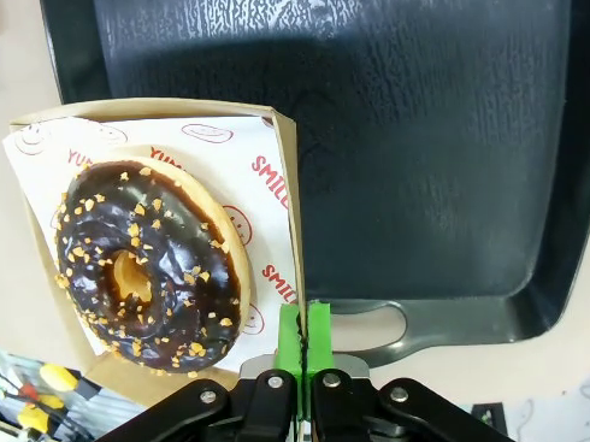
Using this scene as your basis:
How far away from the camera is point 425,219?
241 mm

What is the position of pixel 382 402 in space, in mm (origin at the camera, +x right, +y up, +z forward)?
(20, -43, 96)

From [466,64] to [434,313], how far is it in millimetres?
156

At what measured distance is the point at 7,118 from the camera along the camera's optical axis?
0.25m

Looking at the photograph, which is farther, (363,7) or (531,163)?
(531,163)

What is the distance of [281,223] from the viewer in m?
0.14

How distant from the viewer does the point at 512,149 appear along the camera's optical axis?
211 mm

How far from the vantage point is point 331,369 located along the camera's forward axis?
0.11 metres

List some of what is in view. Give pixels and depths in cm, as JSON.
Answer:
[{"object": "chocolate donut", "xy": [188, 273], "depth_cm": 13.0}]

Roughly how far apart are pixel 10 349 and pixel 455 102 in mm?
503

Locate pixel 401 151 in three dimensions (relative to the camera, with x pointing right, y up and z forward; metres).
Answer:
(0.056, 0.036, 0.222)

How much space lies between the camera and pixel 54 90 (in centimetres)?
23.6

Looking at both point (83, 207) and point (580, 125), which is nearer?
point (83, 207)

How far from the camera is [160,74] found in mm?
218

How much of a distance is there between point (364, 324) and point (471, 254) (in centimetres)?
8.5

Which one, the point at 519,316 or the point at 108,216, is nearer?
the point at 108,216

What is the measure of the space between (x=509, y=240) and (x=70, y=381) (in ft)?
2.27

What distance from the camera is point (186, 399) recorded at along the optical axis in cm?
9.4
